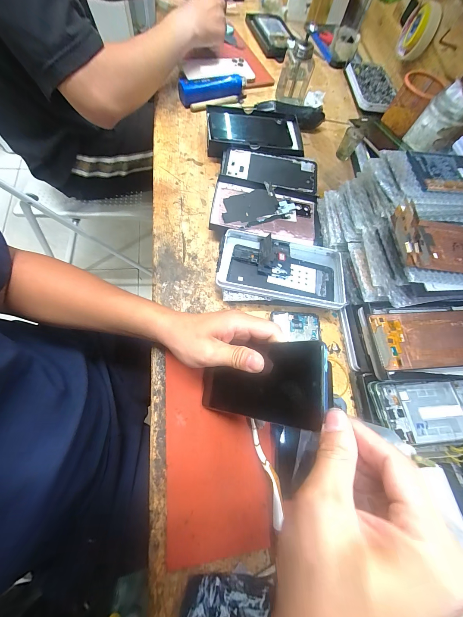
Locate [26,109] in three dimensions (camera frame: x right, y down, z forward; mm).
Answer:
(-400, -388, 472)

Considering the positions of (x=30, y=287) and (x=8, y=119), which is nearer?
(x=30, y=287)

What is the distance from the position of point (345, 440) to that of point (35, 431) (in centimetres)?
30.8

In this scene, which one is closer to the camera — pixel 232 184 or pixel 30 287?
pixel 30 287

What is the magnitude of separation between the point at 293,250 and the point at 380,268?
12.7 cm

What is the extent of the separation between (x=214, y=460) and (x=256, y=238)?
30.8cm

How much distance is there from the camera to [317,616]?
0.11m

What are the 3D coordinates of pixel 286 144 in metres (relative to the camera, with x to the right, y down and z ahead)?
(0.101, -0.303, 0.446)

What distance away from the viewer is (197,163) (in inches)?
17.60

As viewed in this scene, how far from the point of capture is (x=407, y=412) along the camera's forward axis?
0.954 feet

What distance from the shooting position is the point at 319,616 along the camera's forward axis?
0.11m

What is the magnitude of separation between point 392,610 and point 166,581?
243 mm

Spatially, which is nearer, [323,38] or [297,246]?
[297,246]

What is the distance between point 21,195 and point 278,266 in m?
0.65

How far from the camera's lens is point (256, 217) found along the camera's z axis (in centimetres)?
38.8

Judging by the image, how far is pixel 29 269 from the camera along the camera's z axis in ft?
0.96

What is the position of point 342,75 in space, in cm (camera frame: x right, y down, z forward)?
(26.0, -54.5, 56.6)

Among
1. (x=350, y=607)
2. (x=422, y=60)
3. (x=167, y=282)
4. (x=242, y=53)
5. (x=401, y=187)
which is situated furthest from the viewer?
(x=242, y=53)

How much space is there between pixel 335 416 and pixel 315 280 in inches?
8.90

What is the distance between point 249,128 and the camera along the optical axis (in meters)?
0.45

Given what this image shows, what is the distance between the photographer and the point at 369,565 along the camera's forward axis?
0.361ft

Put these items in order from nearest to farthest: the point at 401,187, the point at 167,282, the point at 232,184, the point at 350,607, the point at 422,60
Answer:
the point at 350,607 < the point at 401,187 < the point at 167,282 < the point at 232,184 < the point at 422,60

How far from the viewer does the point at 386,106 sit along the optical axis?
501 millimetres
